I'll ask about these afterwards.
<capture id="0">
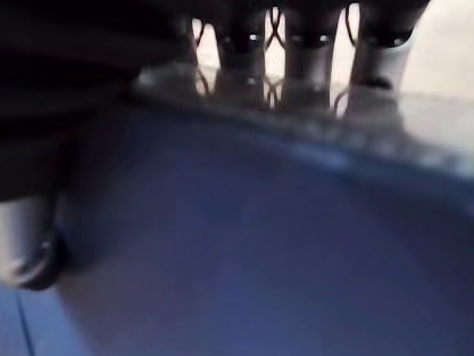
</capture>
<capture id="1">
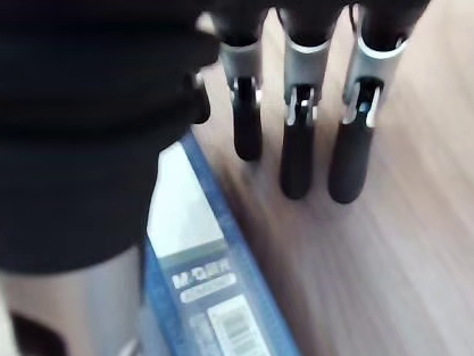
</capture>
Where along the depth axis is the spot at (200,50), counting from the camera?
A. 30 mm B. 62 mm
B.
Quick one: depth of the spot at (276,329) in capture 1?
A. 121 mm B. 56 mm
A.
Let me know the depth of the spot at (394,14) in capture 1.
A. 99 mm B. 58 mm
A.
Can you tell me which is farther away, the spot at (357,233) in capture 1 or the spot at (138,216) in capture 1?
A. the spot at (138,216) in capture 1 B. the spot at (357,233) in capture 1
B.
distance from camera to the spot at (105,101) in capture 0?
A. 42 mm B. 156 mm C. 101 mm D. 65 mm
D.
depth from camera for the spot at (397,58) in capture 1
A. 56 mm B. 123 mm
B.
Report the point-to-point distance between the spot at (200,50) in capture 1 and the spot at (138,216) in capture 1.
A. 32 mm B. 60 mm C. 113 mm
A.
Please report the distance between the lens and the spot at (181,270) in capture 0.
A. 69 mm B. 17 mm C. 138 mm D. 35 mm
A.
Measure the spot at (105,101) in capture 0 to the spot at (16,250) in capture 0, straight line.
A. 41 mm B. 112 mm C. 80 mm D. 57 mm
A.
